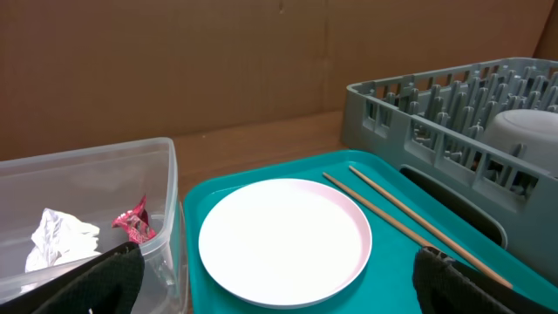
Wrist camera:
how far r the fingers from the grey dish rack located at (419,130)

0.365 m.

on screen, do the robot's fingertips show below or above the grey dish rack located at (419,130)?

The robot's fingertips appear below the grey dish rack located at (419,130) in the image.

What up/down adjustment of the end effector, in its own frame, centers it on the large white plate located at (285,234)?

Go 0.149 m down.

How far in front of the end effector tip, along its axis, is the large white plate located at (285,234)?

About 0.182 m along the axis.

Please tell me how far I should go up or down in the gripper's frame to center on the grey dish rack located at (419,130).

Go 0.066 m down.

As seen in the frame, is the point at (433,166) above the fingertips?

Yes.

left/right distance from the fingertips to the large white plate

Roughly 0.007 m right for the large white plate.

